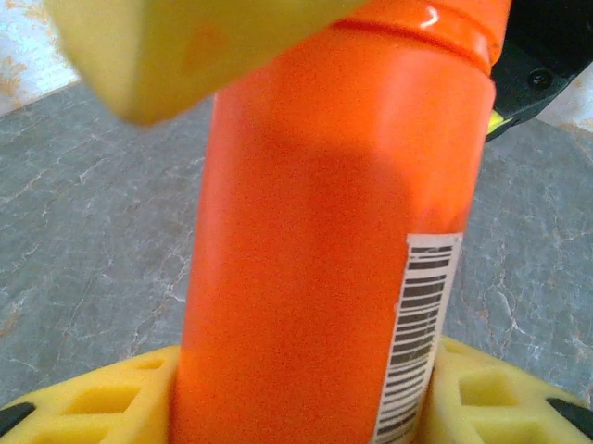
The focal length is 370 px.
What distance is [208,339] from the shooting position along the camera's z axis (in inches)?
2.41

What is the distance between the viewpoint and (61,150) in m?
0.39

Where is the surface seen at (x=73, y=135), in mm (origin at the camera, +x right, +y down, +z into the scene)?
(-246, -98, 406)

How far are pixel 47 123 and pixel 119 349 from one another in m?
0.30

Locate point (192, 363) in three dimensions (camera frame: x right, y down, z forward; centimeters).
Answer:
(-1.8, 2.5, 6.5)

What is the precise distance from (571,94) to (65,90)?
689mm

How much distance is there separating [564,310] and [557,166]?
210mm

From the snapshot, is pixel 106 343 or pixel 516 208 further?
pixel 516 208

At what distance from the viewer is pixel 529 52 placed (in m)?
0.10

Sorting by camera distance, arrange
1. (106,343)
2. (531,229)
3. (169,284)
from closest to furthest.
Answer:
1. (106,343)
2. (169,284)
3. (531,229)

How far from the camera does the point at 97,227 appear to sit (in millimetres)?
333

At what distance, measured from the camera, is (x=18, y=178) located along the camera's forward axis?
361 millimetres

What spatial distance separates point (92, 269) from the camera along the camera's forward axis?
0.30 meters

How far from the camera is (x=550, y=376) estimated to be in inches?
11.01

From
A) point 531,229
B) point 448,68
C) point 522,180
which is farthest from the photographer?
point 522,180

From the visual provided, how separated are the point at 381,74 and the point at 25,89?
0.53m

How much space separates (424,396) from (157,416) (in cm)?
4.8

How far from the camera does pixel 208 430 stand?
6.2 centimetres

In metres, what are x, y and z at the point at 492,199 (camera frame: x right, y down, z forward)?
(0.220, -0.026, 0.397)

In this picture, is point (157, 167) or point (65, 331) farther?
point (157, 167)

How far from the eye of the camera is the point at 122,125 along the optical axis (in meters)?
0.42

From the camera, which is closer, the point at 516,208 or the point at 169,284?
the point at 169,284
